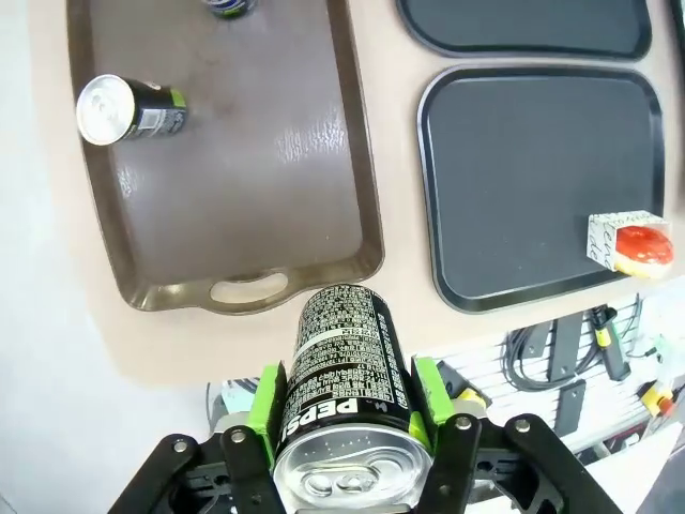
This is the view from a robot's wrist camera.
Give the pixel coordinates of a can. 340,359
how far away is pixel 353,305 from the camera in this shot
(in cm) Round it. 18 cm
